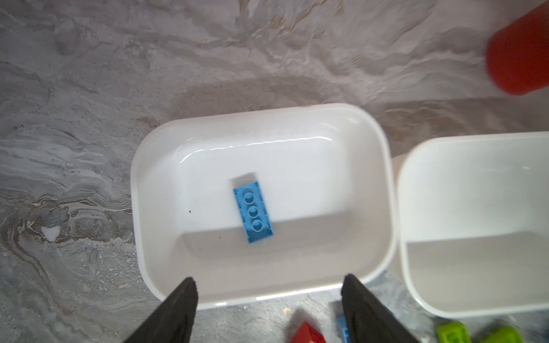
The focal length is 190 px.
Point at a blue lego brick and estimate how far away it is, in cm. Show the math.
Location: (248, 197)
Edge pixels: (241, 216), (265, 208)
Size in the image = sqrt((265 - 241)^2 + (216 - 208)^2) = 25 px
Physical size ≈ 3.0 cm
Depth = focal length * physical size / size in the image = 190 * 3.0 / 25 = 22.8 cm
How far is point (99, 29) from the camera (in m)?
0.236
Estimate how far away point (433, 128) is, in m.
0.254
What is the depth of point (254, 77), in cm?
24.4
